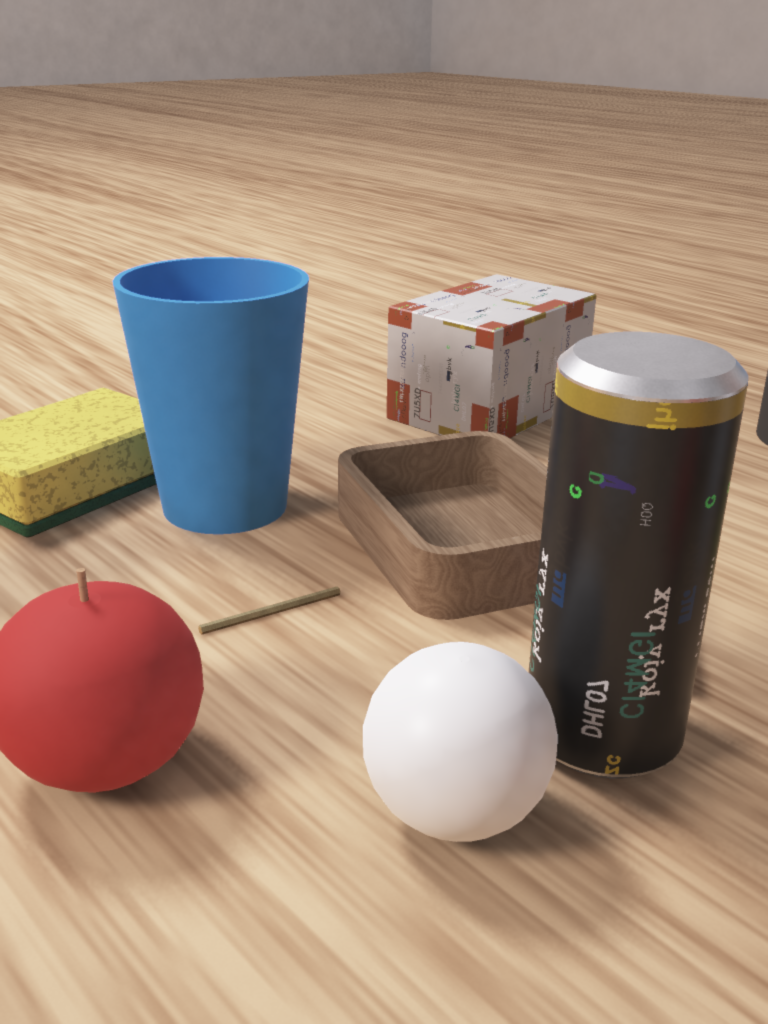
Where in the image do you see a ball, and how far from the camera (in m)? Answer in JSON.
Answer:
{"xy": [460, 741], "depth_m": 0.275}

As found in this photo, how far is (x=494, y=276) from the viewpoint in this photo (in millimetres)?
654

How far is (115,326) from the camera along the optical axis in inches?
30.78

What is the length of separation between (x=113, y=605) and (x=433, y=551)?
0.14 meters

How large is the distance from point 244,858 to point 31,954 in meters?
0.06

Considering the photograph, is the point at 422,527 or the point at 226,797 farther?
the point at 422,527

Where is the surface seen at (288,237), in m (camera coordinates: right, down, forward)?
(-0.101, -0.289, 1.089)

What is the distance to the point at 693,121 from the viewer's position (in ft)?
7.54

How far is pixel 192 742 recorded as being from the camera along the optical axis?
0.34m

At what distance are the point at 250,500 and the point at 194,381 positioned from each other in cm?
6.5

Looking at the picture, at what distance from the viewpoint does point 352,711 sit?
1.183ft

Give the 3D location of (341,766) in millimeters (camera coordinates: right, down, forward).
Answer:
(-14, 82, 335)

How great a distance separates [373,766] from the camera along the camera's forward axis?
0.955 feet

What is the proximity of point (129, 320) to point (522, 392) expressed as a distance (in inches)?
9.37

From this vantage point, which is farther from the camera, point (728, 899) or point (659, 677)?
point (659, 677)

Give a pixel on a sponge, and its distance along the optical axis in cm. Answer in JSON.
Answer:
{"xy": [71, 460], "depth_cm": 47.9}

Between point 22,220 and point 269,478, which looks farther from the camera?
point 22,220

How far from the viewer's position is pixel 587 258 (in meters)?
1.02

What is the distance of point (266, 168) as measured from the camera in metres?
1.54
